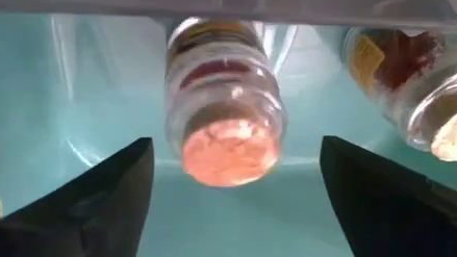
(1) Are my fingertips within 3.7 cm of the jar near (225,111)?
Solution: yes
